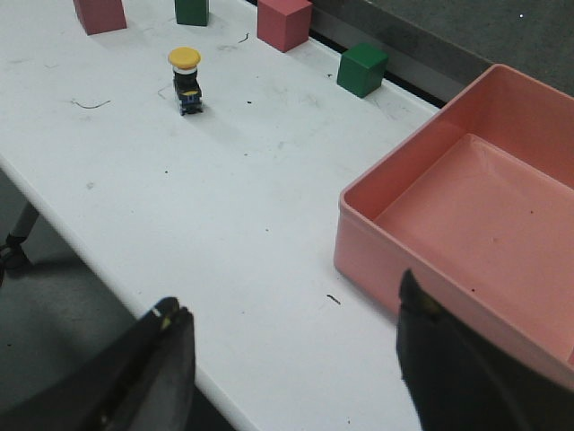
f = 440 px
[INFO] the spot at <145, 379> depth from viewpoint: 8.5 centimeters
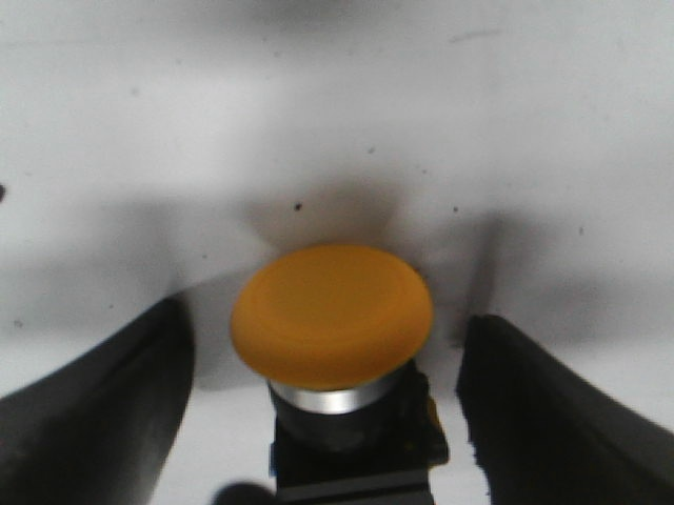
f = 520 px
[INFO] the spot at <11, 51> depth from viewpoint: 8.9 centimeters
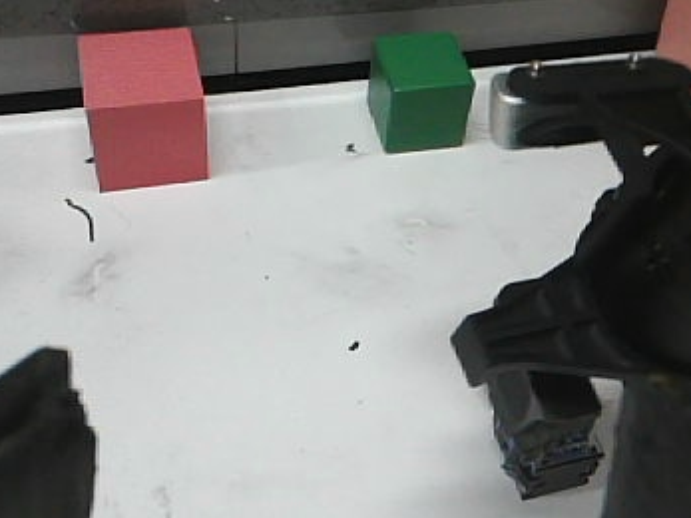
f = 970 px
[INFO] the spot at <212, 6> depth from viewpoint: 53.1 centimeters
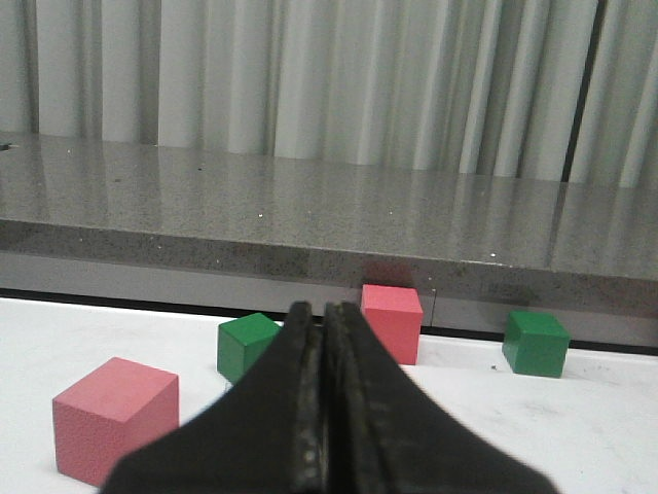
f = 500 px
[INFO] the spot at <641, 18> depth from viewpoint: 107.1 centimeters
